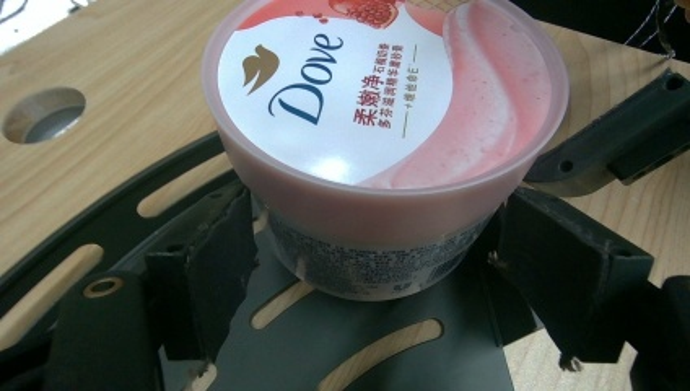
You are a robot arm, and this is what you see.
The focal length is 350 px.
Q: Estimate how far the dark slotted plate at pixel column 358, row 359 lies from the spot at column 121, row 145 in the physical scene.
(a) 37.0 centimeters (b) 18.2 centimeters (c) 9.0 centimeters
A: b
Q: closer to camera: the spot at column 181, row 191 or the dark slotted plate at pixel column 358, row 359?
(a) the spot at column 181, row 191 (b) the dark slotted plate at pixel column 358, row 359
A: b
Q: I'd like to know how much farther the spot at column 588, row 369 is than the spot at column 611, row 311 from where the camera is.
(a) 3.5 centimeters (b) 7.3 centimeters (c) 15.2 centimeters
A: b
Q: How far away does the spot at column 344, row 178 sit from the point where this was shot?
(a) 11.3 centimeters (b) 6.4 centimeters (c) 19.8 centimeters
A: b
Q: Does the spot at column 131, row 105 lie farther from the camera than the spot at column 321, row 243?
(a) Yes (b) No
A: a
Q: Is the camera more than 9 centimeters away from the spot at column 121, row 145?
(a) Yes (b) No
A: a
